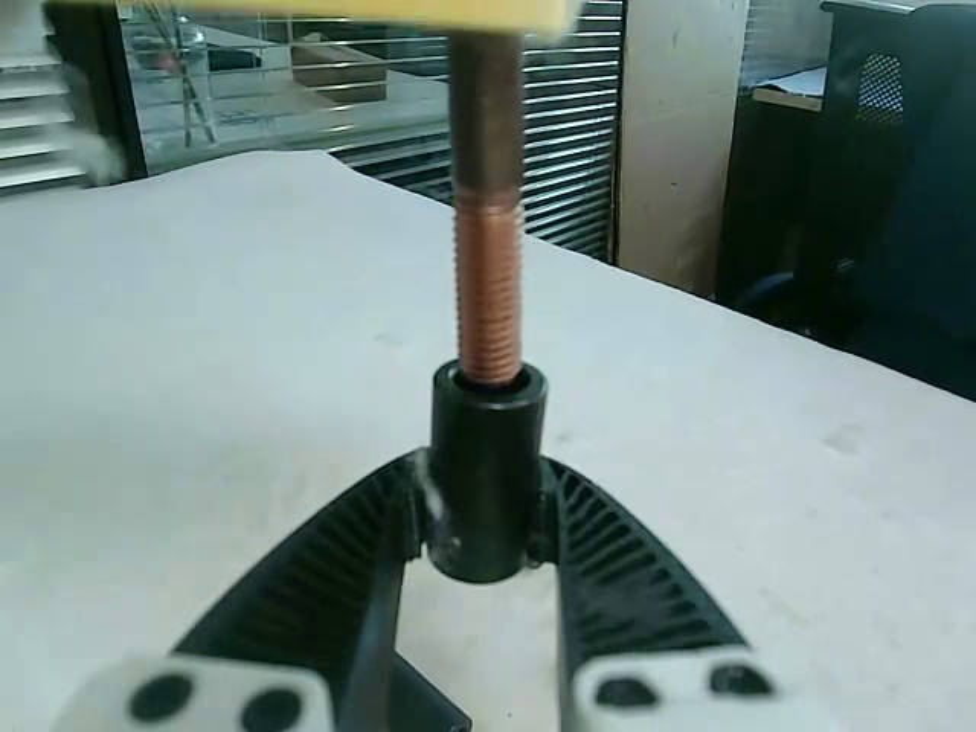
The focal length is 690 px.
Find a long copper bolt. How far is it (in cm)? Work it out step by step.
Pixel: (485, 60)
Opposite edges: (455, 210), (521, 208)
Size in pixels = sqrt((521 - 455)^2 + (210 - 208)^2) = 66 px
True size: about 1.0 cm
Depth = focal length * true size / size in pixels = 690 * 1.0 / 66 = 10.5 cm
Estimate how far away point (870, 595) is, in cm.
27.0
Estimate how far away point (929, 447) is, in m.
0.355
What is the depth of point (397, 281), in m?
0.496
